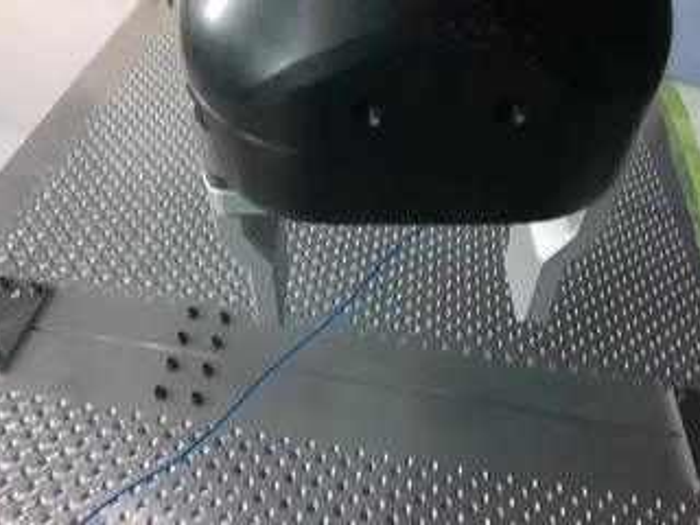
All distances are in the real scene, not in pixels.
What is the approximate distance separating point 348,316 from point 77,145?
15.41 inches

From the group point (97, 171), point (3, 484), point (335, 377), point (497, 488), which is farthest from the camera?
point (97, 171)

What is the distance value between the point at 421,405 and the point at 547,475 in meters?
0.115

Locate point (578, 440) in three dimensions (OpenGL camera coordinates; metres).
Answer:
(0.193, -0.151, -0.558)

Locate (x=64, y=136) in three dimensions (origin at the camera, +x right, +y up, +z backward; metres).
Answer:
(-0.334, 0.147, -0.786)

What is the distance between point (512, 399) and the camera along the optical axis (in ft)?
1.907

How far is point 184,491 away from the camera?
485mm

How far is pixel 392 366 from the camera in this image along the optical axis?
59.3 centimetres

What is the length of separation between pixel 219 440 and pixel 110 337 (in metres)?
0.142

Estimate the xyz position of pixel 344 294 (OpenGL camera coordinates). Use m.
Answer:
(-0.005, -0.031, -0.653)

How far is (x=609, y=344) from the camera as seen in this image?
643mm

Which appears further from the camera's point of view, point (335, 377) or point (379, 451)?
point (335, 377)

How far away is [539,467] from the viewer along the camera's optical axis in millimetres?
535

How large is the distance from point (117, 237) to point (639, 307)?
53.8 centimetres

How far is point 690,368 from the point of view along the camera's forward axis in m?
0.633

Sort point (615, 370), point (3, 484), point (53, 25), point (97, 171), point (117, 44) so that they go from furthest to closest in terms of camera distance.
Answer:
point (53, 25), point (117, 44), point (97, 171), point (615, 370), point (3, 484)

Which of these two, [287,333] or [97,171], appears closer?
[287,333]

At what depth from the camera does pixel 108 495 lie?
0.475 m

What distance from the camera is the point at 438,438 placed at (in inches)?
21.40

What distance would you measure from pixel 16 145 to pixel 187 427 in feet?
5.512

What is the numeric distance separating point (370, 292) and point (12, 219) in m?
0.368

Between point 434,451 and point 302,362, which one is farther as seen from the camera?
point 302,362

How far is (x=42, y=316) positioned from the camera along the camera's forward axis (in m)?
0.588
